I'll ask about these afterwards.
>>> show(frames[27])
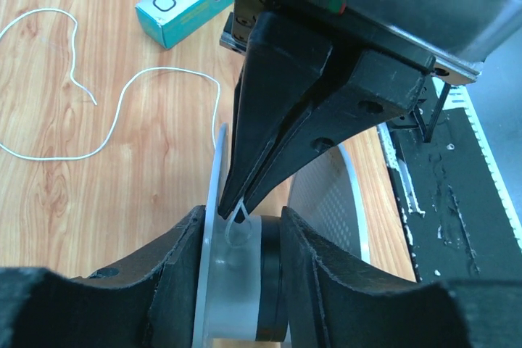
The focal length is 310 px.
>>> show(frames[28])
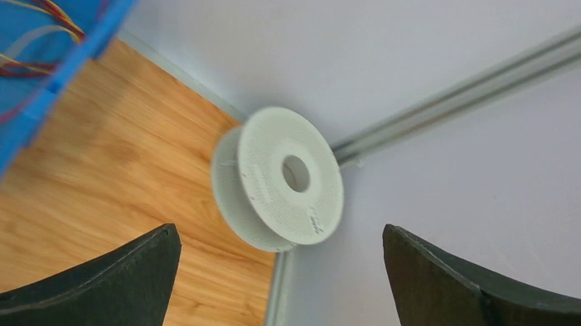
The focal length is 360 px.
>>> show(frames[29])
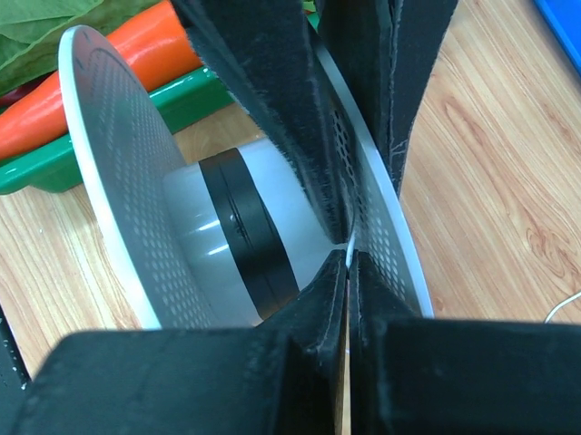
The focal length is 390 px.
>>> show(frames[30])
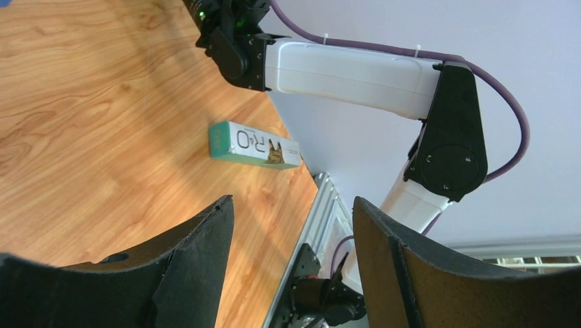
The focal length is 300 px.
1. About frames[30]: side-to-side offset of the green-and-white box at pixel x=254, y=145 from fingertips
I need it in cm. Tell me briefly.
6.2 centimeters left, roughly.
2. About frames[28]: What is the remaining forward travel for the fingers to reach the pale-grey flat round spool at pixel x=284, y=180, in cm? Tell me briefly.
Approx. 23.6 centimeters.
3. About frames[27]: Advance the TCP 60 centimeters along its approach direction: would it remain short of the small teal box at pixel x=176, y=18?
No
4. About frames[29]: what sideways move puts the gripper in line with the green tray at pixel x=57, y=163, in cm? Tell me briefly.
Best guess: 16.2 centimeters left.
